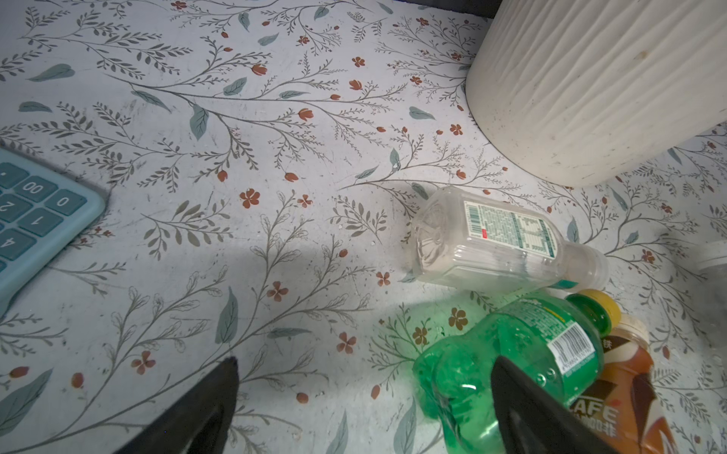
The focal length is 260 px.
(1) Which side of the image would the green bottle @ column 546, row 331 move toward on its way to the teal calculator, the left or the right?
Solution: left
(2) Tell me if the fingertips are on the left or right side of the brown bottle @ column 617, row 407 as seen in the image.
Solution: left
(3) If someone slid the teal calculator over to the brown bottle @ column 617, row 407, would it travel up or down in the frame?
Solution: down
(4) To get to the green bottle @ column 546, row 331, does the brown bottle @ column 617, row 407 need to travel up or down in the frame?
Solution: up
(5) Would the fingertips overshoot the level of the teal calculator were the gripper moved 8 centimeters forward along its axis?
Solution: no
